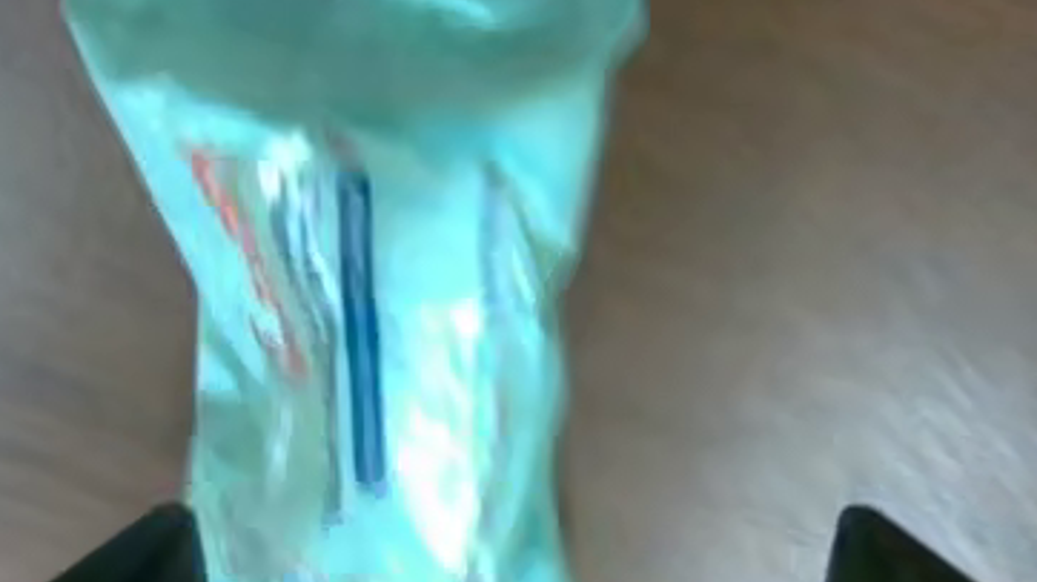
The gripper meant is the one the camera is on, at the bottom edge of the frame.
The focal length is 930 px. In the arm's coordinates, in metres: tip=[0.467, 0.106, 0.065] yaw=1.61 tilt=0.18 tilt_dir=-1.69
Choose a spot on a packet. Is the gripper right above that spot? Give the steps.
Packet: pixel (356, 116)
Going straight down, the gripper lands at: (579, 261)
Gap right in the image ≈ -0.029 m
Gap up in the image ≈ 0.032 m
Image right, in the arm's axes = (cos(yaw), sin(yaw)) = (cos(1.61), sin(1.61)) = (-0.039, 0.999)
Image up, in the arm's axes = (-sin(yaw), cos(yaw)) = (-0.999, -0.039)
Move = gap right × image right + gap up × image up = -0.029 × (-0.039, 0.999) + 0.032 × (-0.999, -0.039) = (-0.031, -0.030) m
Goal = tip + move = (0.467, 0.106) + (-0.031, -0.030) = (0.436, 0.076) m
Distance to move = √((-0.031)² + (-0.030)²) = 0.043 m
Lined up (within 0.02 m)? 0.043 ≥ 0.02, so no
